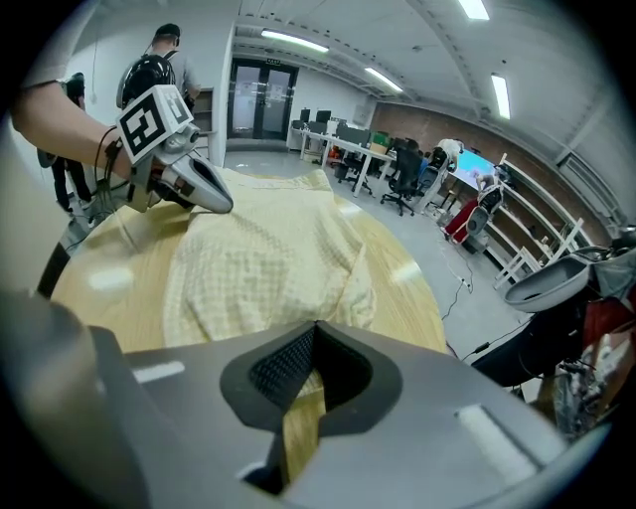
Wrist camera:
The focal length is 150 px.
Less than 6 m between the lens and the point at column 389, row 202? Yes.
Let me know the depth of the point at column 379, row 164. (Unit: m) 2.35 m.
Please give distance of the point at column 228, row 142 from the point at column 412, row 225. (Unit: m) 4.93 m.
